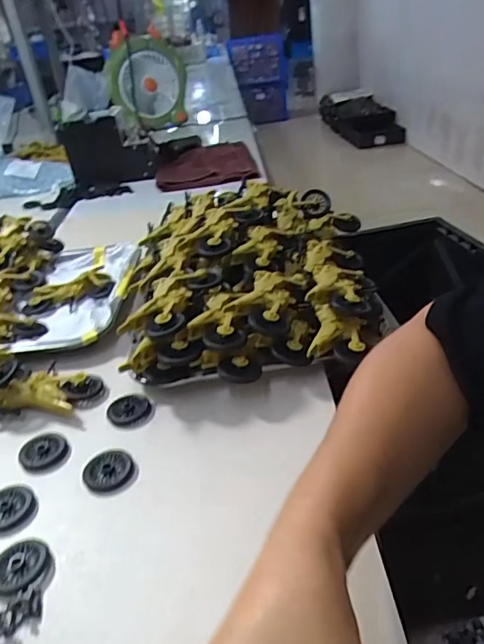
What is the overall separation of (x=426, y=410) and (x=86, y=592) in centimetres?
23.5

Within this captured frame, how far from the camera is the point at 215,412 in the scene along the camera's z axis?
43.1cm

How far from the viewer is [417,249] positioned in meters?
1.021

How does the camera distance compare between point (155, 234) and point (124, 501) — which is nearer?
point (124, 501)

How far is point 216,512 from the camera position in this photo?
0.342 meters

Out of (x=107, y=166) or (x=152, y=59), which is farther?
(x=152, y=59)

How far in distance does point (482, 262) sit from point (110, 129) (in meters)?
0.846

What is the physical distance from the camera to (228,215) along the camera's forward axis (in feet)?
1.931

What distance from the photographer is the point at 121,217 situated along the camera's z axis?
1.002 meters

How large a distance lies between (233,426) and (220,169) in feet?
2.590

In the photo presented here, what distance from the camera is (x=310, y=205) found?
2.089 ft

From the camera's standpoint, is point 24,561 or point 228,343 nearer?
point 24,561

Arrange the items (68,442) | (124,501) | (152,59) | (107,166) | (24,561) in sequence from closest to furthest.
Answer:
(24,561)
(124,501)
(68,442)
(107,166)
(152,59)

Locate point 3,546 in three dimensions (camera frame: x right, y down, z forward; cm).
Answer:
(-16.2, 15.3, 33.6)

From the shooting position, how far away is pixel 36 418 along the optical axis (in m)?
0.451

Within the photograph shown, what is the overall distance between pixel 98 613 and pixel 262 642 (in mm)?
158

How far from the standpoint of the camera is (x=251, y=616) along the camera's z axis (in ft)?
0.611

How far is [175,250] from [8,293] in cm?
23.9

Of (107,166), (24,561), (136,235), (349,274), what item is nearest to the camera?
(24,561)

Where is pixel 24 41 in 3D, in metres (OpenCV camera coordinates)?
(-0.608, -0.786, 1.381)

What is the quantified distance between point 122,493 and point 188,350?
12.6cm

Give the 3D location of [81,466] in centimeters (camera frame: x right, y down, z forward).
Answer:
(-12.7, 11.4, 39.0)

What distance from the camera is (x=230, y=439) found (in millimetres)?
404
